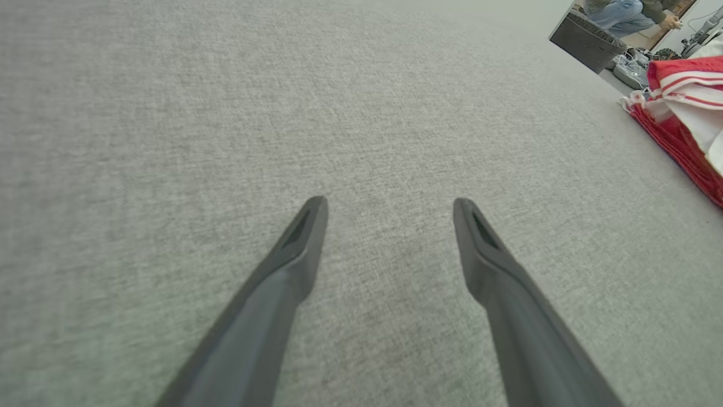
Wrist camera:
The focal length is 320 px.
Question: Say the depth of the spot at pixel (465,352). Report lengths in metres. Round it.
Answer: 0.10

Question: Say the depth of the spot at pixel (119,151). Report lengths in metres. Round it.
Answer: 0.11

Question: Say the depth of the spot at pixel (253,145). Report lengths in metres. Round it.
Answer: 0.12

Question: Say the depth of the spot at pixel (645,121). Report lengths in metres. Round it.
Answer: 0.29

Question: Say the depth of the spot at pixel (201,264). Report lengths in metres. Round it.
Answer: 0.09

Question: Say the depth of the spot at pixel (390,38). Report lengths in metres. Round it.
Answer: 0.22

